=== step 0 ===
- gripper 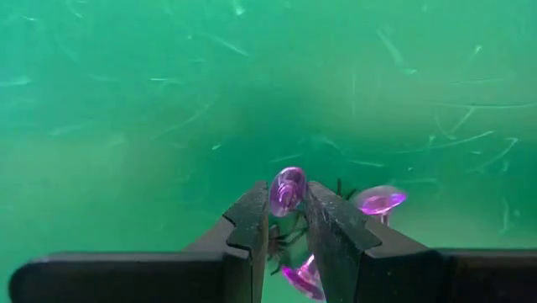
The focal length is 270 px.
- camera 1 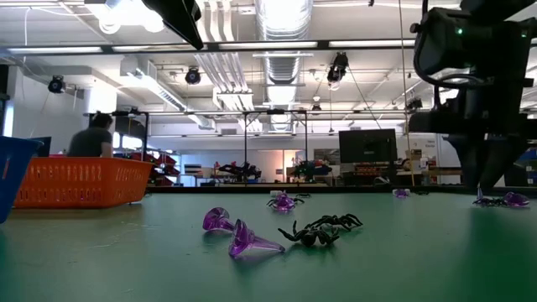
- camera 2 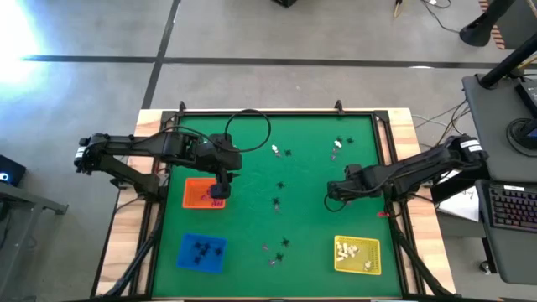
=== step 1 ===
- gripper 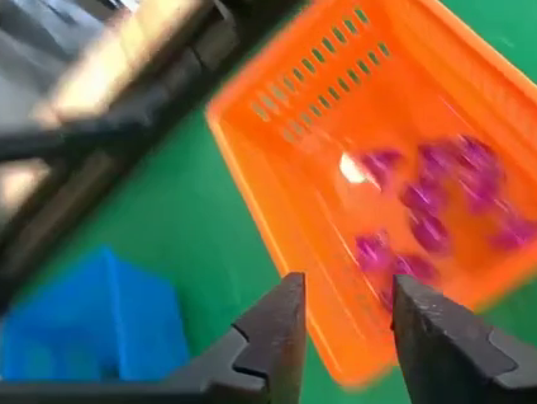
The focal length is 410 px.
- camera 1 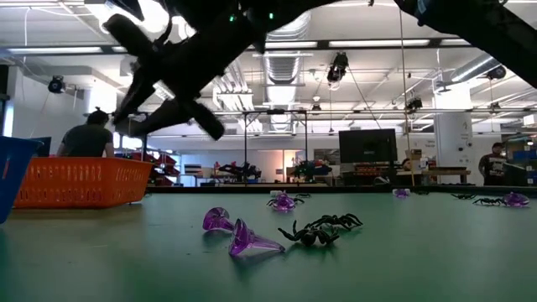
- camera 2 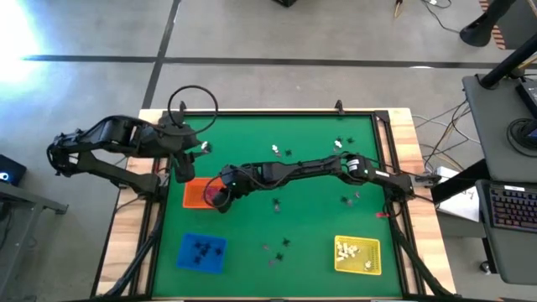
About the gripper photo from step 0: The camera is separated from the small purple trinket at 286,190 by 0.12 m.
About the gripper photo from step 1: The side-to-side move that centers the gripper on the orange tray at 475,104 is 0.06 m to the right.
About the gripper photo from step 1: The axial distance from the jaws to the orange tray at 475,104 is 0.09 m.
